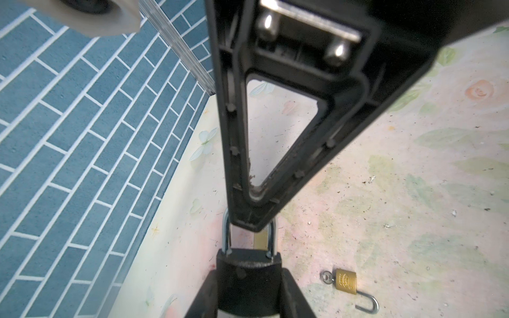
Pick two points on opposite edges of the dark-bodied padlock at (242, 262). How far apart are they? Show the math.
Physical size ≈ 3.1 cm
Edges: (216, 261), (281, 265)
Apparent size = sqrt((281 - 216)^2 + (265 - 261)^2) = 65 px
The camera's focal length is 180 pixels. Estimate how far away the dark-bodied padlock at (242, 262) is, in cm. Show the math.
Distance = focal length * physical size / apparent size = 180 * 3.1 / 65 = 8.6 cm
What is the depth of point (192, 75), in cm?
63.1
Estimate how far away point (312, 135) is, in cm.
7.0
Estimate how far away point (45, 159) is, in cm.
34.9
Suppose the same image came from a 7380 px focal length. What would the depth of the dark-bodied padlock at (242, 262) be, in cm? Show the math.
Distance = focal length * physical size / apparent size = 7380 * 3.1 / 65 = 352.0 cm
